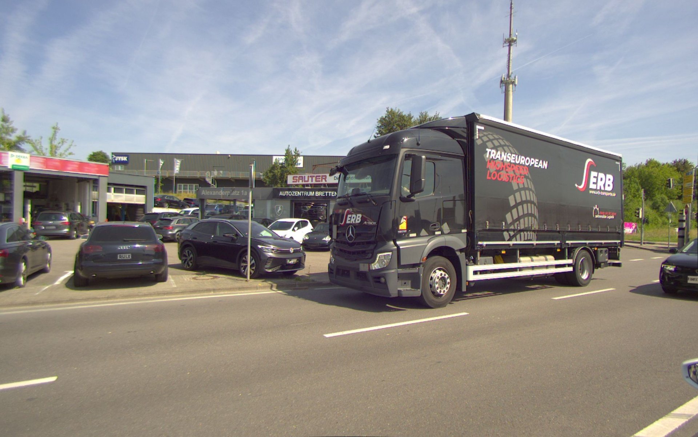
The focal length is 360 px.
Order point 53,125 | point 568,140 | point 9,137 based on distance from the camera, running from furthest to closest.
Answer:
point 53,125 → point 9,137 → point 568,140

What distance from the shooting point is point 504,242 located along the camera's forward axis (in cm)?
821

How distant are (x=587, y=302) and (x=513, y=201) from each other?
8.23 ft

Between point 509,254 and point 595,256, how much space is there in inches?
140

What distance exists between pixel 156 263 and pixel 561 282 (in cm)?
1068

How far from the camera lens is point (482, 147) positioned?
793cm

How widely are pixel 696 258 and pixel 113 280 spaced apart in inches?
553

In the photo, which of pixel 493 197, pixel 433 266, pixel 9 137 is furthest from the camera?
pixel 9 137

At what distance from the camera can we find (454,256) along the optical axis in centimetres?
740

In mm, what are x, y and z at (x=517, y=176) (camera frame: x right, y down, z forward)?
(3973, -1023, 8594)

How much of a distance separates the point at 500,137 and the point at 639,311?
4239 millimetres

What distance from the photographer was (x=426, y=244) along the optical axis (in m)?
7.07

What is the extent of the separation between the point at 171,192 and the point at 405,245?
7094cm

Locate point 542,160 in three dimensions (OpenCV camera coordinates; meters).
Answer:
(4.91, -1.50, 9.19)

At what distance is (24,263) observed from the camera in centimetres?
842

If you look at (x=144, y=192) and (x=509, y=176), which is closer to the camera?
(x=509, y=176)

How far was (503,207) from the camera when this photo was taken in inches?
324

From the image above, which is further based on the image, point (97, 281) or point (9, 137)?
point (9, 137)

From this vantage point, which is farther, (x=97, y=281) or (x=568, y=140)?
(x=568, y=140)

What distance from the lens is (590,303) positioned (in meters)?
7.34

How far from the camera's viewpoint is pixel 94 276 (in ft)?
31.2

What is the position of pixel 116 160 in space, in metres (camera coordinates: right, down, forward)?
(-47.99, -11.92, 72.95)

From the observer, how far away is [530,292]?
8602mm
